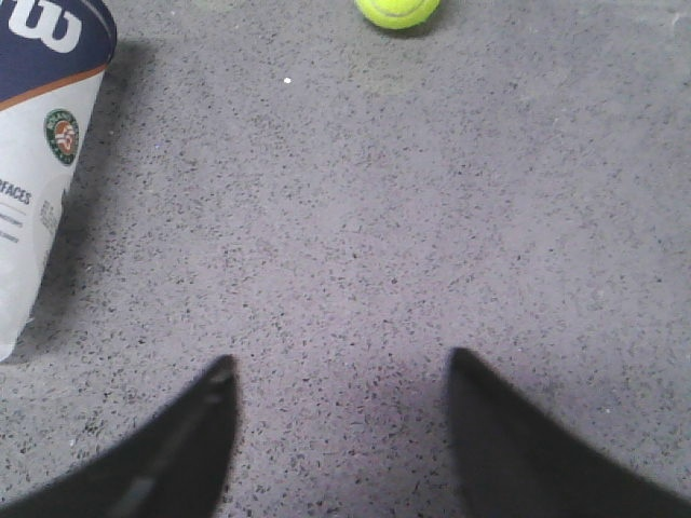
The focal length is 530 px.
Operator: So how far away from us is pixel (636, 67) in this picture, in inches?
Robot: 15
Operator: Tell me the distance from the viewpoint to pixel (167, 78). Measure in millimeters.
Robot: 371
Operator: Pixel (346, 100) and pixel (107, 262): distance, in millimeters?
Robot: 184
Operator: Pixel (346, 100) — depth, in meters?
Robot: 0.36
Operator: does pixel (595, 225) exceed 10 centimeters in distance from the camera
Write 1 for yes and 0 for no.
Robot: 1
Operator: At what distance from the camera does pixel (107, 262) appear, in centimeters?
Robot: 30
